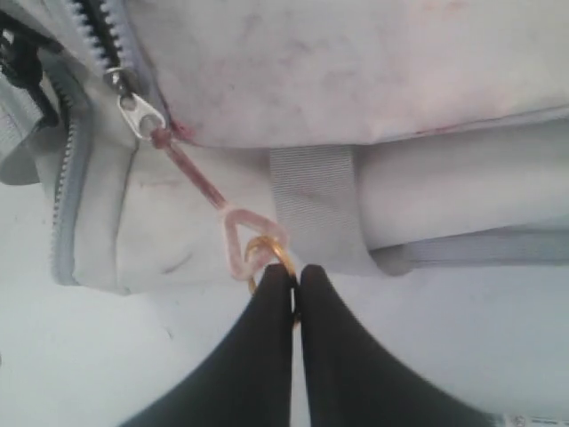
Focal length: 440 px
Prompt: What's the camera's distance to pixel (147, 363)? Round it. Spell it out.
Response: twenty-six centimetres

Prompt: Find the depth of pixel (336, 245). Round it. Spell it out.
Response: twenty centimetres

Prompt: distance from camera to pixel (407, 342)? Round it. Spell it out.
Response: twenty-five centimetres

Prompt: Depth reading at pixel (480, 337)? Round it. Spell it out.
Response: twenty-five centimetres

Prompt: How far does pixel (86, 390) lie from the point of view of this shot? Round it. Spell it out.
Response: twenty-six centimetres

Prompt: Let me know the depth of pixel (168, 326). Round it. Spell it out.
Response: twenty-six centimetres

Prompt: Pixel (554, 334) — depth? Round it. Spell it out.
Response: twenty-five centimetres

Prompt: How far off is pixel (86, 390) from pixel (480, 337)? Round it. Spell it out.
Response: twenty-three centimetres

